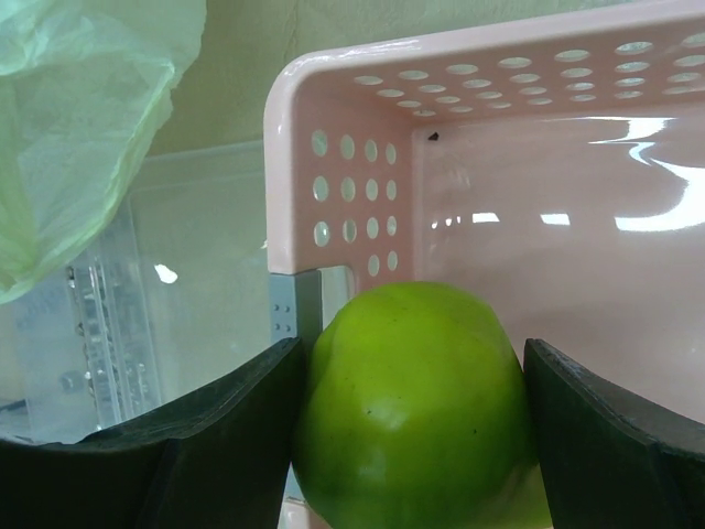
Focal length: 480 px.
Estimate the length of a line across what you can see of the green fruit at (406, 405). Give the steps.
Physical span ≈ 5.8 cm
Edges: (304, 405), (527, 405)
Span in the image = 527 − 304 = 223 px
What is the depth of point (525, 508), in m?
0.125
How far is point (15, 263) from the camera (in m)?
0.180
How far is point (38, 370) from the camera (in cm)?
32.9
